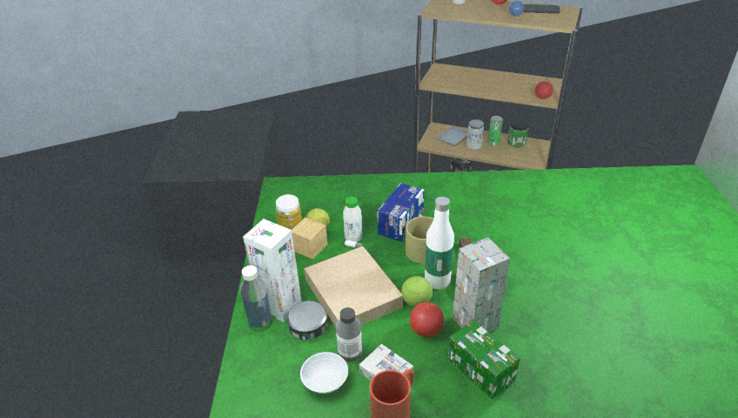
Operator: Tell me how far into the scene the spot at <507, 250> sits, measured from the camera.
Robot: 142.4 cm
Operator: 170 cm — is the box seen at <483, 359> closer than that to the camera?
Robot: yes
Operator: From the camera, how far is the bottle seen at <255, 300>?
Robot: 118.4 cm
